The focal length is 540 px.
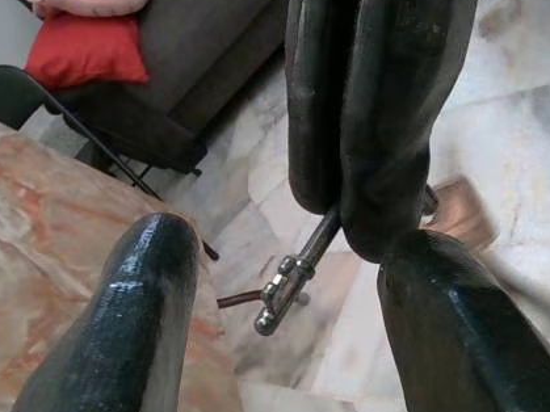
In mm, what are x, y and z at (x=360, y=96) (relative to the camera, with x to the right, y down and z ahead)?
(16, -21, 106)

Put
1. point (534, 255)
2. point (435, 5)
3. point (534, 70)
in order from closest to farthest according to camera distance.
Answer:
point (435, 5), point (534, 255), point (534, 70)

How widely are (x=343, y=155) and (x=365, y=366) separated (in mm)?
963

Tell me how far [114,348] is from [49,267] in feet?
2.63

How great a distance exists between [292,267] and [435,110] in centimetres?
4.9

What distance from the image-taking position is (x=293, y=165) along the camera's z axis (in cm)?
12.5

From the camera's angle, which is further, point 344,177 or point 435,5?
point 344,177

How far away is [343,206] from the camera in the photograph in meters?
0.12

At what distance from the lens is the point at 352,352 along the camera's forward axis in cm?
105.1

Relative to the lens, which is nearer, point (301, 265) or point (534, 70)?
point (301, 265)

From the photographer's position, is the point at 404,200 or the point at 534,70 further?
the point at 534,70

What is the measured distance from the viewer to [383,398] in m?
0.95

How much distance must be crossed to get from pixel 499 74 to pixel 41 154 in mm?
902

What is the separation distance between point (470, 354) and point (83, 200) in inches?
38.95

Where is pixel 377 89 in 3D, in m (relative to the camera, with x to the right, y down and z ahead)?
(0.019, -0.022, 0.104)

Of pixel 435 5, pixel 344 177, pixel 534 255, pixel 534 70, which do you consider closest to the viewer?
pixel 435 5

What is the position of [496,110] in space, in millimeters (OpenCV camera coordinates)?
(424, -181, 1054)

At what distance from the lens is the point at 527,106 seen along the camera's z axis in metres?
1.01

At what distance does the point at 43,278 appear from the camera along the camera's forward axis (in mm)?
764

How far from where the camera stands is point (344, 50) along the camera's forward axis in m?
0.11

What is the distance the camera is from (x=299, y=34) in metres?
0.11

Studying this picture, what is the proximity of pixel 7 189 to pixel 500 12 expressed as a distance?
1.03 meters

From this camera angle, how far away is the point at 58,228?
2.860ft
